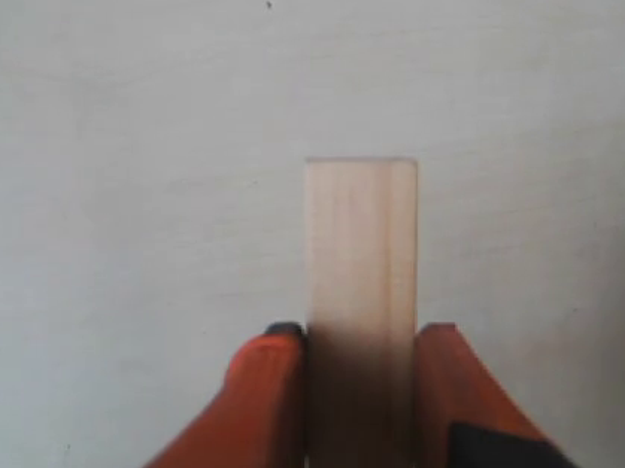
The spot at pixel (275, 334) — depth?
4.5 inches
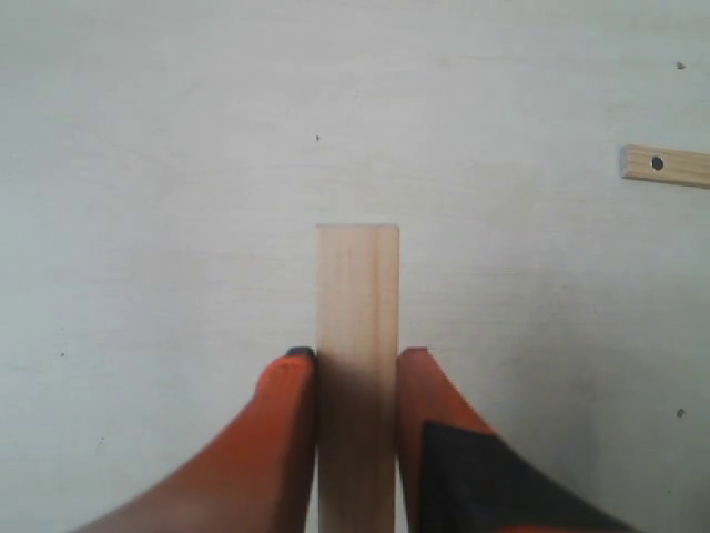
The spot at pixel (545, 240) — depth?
11.8 inches
